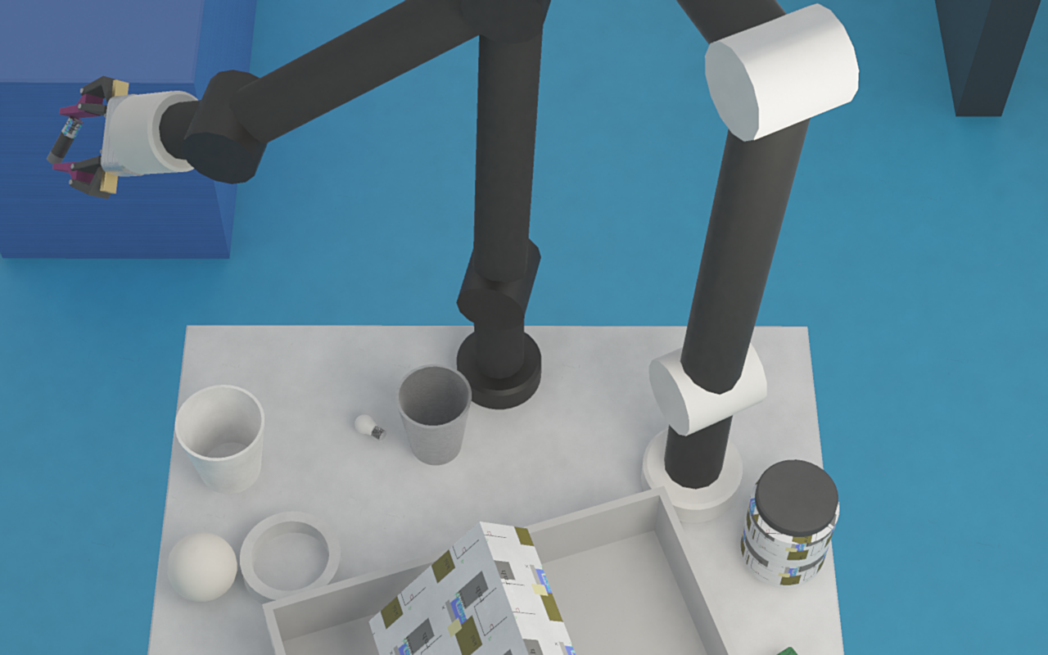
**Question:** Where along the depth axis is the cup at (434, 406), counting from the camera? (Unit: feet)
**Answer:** 6.2

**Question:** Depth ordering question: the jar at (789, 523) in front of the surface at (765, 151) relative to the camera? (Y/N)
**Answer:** N

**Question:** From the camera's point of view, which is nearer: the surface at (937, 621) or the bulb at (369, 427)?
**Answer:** bulb at (369, 427)

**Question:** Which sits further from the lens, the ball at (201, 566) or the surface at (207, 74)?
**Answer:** surface at (207, 74)

